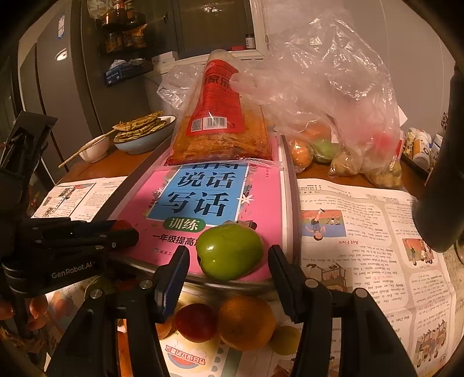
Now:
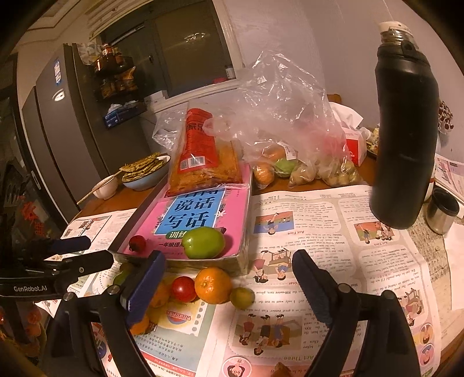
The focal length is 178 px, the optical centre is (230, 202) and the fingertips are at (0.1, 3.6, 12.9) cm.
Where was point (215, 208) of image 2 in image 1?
[237, 190]
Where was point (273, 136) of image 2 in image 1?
[318, 110]
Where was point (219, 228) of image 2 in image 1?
[246, 221]
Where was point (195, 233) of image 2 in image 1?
[223, 236]
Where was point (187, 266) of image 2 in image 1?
[201, 287]
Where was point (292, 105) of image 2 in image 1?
[353, 78]
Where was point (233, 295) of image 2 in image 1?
[277, 339]
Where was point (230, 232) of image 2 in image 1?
[263, 231]
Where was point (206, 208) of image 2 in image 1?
[223, 188]
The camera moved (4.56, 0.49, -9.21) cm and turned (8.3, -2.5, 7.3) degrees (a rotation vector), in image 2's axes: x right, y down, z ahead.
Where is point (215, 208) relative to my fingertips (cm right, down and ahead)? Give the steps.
In image 1: (237, 190)
Lens distortion: small
With the camera's turn undone = (237, 190) rotated by (-8.3, 2.5, -7.3) degrees = (245, 214)
Disparity in x = 245 - 215 = 30 px
Pixels from centre = 245 - 230 = 15 px
Depth = (focal length * move right - pixels from centre * move ahead) / disparity = (178 * 4.56 - 15 * (-9.21)) / 30 = (811.68 - (-138.15)) / 30 = 949.83 / 30 = 31.7 cm
Right of the camera = (x - centre x) * depth / focal length = (215 - 230) * 31.7 / 178 = -2.7 cm
Down from the camera = (y - centre y) * depth / focal length = (208 - 202) * 31.7 / 178 = 1.1 cm
From the fingertips = (right, down, depth) - fingertips = (-2.7, 1.1, 31.7) - (0.1, 3.6, 12.9) = (-2.8, -2.5, 18.8) cm
Would the fingertips close on that exact spot? no
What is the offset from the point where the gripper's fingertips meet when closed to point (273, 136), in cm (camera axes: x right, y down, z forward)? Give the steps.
In image 1: (318, 110)
Lens distortion: too large to triangulate
Depth by eye: about 31.2 cm
Right of the camera: about 8.1 cm
Down from the camera: about -12.5 cm
From the fingertips = (right, down, depth) - fingertips = (8.1, -12.5, 31.2) - (0.1, 3.6, 12.9) = (8.0, -16.1, 18.3) cm
Would the fingertips close on that exact spot? no
